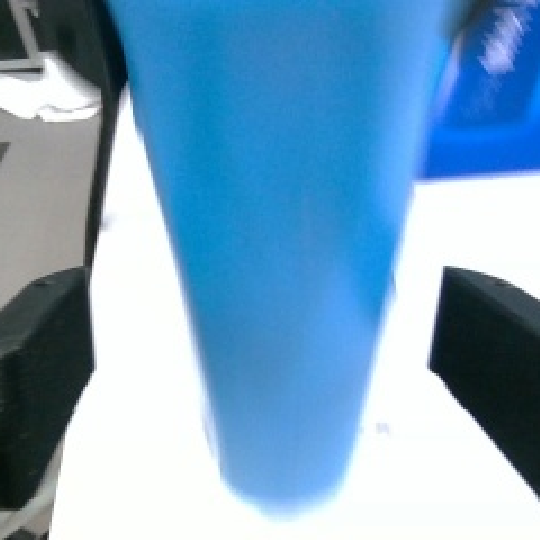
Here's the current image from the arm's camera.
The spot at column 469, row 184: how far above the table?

0.000 m

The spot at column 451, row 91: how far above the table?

0.076 m

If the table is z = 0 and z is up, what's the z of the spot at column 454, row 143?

0.035 m

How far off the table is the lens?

0.237 m

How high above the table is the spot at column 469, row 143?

0.034 m

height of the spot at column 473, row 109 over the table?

0.061 m

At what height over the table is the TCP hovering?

0.150 m

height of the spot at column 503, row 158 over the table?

0.018 m

